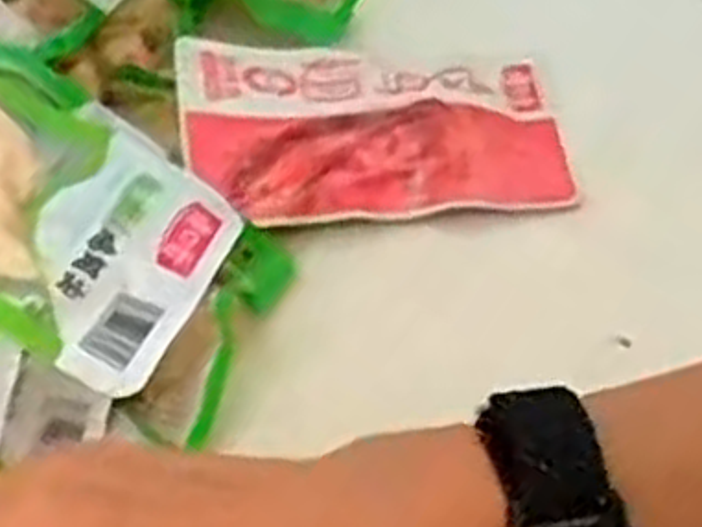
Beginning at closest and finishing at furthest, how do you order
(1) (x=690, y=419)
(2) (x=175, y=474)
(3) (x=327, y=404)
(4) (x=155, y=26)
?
(2) (x=175, y=474) → (1) (x=690, y=419) → (3) (x=327, y=404) → (4) (x=155, y=26)

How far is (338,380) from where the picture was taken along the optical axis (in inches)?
17.59

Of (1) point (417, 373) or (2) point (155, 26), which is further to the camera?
(2) point (155, 26)

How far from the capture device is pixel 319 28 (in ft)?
1.681

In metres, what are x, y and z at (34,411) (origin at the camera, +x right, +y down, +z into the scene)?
(-0.095, 0.045, 0.400)

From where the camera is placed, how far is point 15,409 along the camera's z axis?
400 millimetres

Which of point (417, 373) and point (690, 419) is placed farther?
point (417, 373)

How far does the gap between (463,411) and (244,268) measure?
0.091m

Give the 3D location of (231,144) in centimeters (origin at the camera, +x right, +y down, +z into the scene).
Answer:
(-4.2, -4.1, 45.9)

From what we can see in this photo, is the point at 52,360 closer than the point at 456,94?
Yes

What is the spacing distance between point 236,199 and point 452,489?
16.4cm

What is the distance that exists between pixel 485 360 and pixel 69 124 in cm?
16.2

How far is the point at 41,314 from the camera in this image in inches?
15.44

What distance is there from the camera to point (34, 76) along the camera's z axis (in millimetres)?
437

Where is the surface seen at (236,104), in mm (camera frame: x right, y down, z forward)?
(-40, -57, 468)

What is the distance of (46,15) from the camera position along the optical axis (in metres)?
0.483

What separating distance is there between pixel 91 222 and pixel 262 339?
0.070 m

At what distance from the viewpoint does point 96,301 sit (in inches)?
15.79

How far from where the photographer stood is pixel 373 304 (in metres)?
0.452

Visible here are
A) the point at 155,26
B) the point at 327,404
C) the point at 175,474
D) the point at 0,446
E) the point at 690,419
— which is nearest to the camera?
the point at 175,474

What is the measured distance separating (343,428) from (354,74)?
0.426ft

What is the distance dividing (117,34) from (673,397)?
261 millimetres

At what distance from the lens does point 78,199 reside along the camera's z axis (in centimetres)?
41.5
